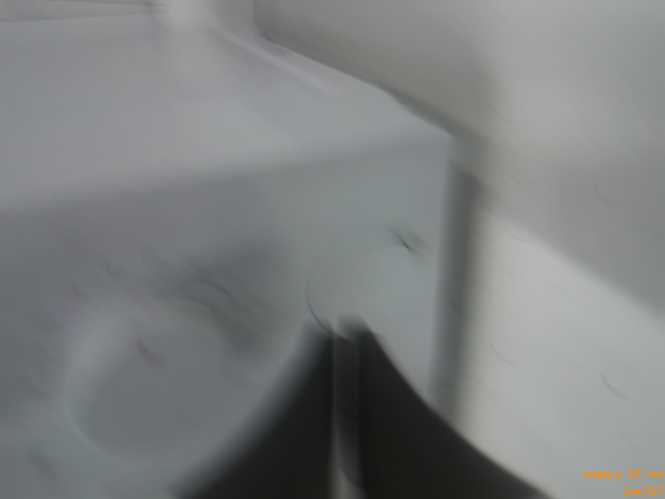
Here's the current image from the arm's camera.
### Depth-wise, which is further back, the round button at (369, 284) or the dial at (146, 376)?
The round button is further away.

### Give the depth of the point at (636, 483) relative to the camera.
Its depth is about 12.7cm.

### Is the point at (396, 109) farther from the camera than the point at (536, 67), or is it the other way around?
That would be the point at (396, 109).

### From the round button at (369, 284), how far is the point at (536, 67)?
The distance is about 7.5cm.

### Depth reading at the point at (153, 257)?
Roughly 12.2cm.

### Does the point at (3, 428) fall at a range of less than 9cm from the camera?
no

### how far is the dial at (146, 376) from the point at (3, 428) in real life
approx 4.1cm

